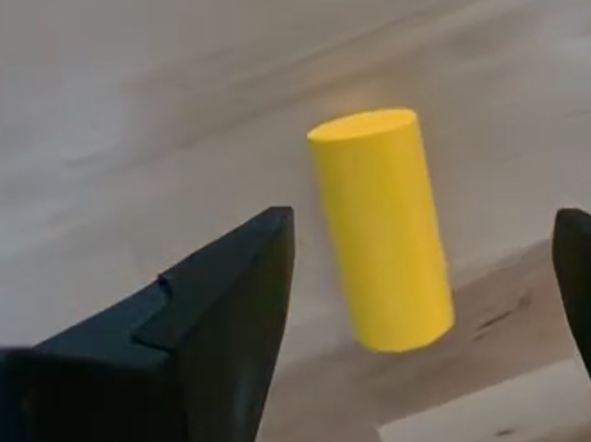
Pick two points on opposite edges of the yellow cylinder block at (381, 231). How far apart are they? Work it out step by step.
Actual size ≈ 2.9 cm
Opposite edges: (331, 242), (436, 221)
Apparent size = √((436 - 331)² + (242 - 221)²) = 107 px
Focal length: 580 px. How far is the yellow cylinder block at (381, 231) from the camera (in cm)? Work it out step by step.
Depth = focal length × actual size / apparent size = 580 × 2.9 / 107 = 15.7 cm
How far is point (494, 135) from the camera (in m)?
0.173
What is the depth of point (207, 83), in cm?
16.3
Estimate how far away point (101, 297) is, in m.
0.173
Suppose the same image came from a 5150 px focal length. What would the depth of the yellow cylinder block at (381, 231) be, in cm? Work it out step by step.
Depth = focal length × actual size / apparent size = 5150 × 2.9 / 107 = 139.6 cm
